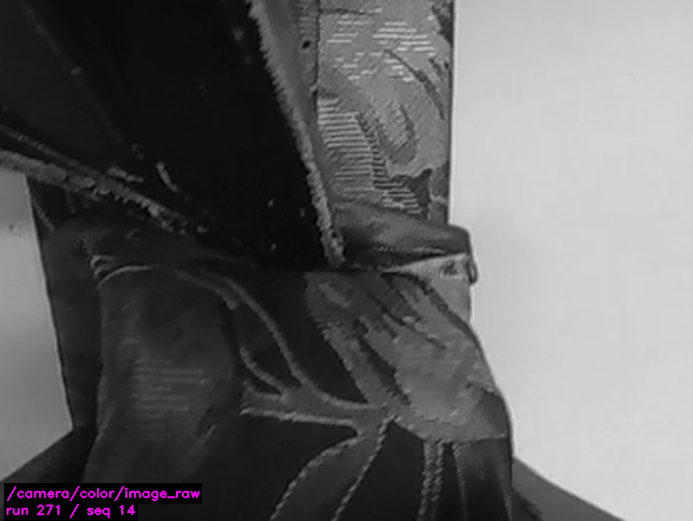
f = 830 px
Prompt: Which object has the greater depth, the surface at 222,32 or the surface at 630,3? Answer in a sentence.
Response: Of the two, the surface at 222,32 and the surface at 630,3, the farther is the surface at 630,3.

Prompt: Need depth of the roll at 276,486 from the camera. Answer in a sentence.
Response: In this image, the depth of the roll at 276,486 is roughly 101mm.

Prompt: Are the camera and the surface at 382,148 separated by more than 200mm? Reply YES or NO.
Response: NO.

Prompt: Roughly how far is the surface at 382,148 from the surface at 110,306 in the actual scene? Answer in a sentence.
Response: The segment joining the surface at 382,148 and the surface at 110,306 has a length of 56mm.

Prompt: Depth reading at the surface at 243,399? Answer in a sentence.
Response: The surface at 243,399 lies at roughly 103mm from the camera.

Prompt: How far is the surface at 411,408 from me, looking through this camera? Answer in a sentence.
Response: From the viewpoint of this photo, the surface at 411,408 is 105mm away.

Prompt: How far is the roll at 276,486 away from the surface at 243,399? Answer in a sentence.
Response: The roll at 276,486 and the surface at 243,399 sit about 12mm from each other.

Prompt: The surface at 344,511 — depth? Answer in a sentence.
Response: Seen from the camera, the surface at 344,511 lies at a depth of 101mm.

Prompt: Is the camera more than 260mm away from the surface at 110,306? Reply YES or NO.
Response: NO.

